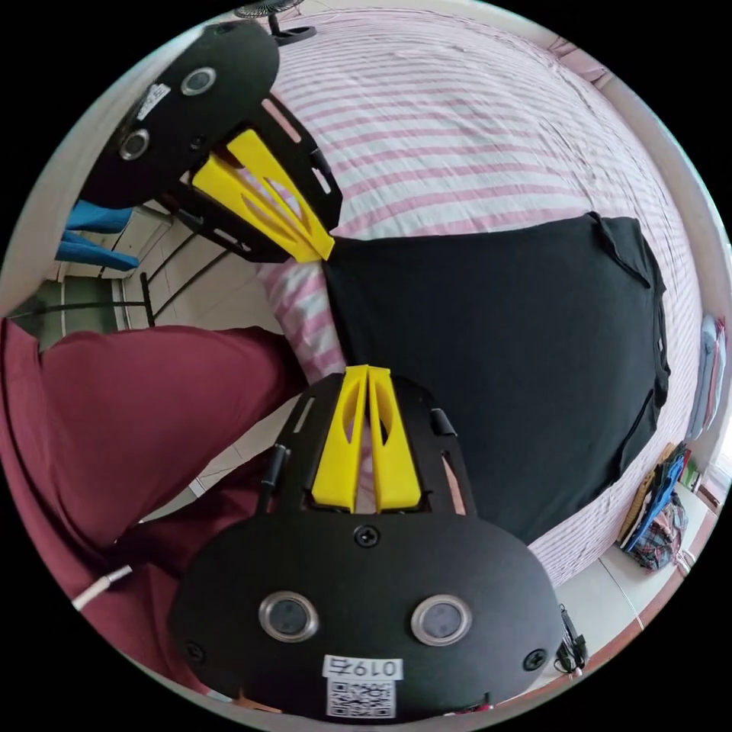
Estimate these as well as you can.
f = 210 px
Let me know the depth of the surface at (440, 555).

3.9 centimetres

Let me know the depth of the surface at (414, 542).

4.2 centimetres

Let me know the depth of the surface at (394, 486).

6.2 centimetres

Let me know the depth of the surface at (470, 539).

4.2 centimetres

